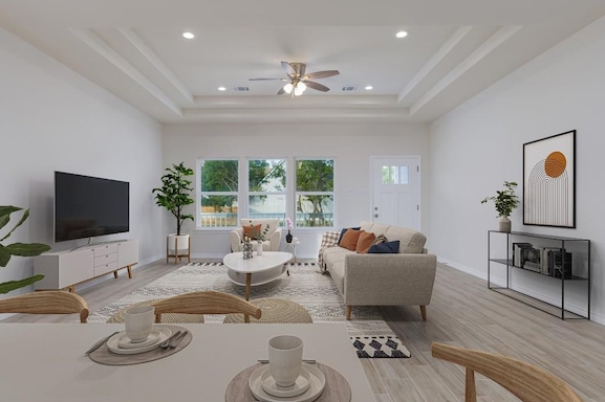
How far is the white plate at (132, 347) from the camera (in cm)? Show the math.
Endpoints: (106, 344), (172, 333)
Physical span ≈ 18.4 cm
Span in the image = √((172 − 106)² + (344 − 333)²) = 67 px
Focal length ≈ 320 px
Depth = focal length × physical span / span in the image = 320 × 18.4 / 67 = 87.9 cm
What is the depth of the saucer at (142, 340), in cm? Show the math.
Endpoints: (118, 341), (160, 339)
Physical span ≈ 12.0 cm
Span in the image = √((160 − 118)² + (341 − 339)²) = 42 px
Depth = focal length × physical span / span in the image = 320 × 12.0 / 42 = 91.4 cm
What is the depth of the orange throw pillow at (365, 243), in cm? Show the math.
Endpoints: (364, 230), (358, 253)
Physical span ≈ 31.7 cm
Span in the image = √((364 − 358)² + (253 − 230)²) = 24 px
Depth = focal length × physical span / span in the image = 320 × 31.7 / 24 = 422.7 cm
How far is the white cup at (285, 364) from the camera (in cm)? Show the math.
Endpoints: (285, 334), (285, 387)
Physical span ≈ 10.8 cm
Span in the image = 387 − 334 = 53 px
Depth = focal length × physical span / span in the image = 320 × 10.8 / 53 = 65.2 cm
